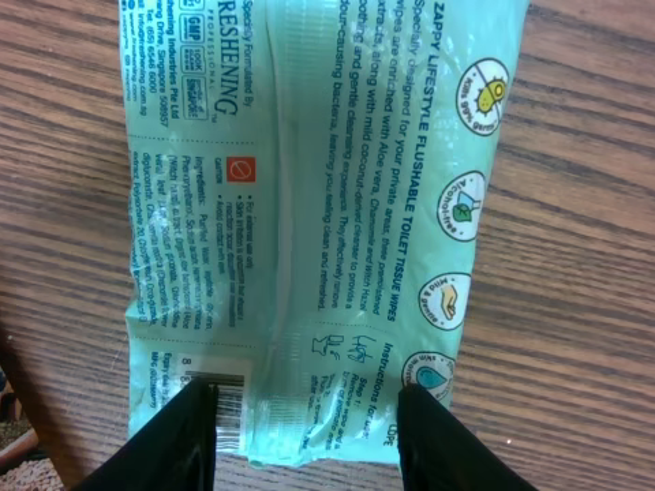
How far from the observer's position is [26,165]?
0.108 meters

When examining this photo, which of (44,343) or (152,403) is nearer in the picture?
(152,403)

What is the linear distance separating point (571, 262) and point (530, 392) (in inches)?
1.49

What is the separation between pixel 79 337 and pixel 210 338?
5.1cm

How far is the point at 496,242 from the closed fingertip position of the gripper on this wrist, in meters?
0.060

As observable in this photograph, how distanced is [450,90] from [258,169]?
3.6 cm

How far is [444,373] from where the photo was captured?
9.4 centimetres

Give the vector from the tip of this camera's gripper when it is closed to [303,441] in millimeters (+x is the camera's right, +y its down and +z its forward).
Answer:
(-3, 9, 4)

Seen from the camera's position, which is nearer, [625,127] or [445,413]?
[445,413]

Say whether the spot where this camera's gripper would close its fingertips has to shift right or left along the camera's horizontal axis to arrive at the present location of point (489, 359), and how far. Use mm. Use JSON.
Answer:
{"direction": "right", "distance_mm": 46}

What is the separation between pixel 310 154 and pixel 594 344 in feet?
0.313

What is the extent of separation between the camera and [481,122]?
77mm

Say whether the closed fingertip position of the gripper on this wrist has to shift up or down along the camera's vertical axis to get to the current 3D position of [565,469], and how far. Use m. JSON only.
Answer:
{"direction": "down", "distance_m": 0.031}

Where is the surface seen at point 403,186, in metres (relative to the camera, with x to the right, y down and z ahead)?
(0.013, -0.011, 0.079)

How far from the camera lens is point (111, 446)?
0.415 feet

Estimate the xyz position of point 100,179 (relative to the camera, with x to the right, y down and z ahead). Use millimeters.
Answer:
(-57, -17, 109)

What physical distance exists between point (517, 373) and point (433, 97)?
3.29 inches

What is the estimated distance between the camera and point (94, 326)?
0.118 meters

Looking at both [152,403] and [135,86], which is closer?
[135,86]

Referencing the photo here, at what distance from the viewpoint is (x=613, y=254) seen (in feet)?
0.373

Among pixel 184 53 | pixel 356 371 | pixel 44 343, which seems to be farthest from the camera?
pixel 44 343

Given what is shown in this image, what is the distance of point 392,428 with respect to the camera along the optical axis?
0.099m

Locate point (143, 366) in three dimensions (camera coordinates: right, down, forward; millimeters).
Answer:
(-39, 26, 94)

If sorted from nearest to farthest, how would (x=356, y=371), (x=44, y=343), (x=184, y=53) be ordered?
1. (x=184, y=53)
2. (x=356, y=371)
3. (x=44, y=343)

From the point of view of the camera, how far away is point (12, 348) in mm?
120

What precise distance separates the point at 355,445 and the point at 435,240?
0.051m

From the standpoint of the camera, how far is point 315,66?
7.3cm
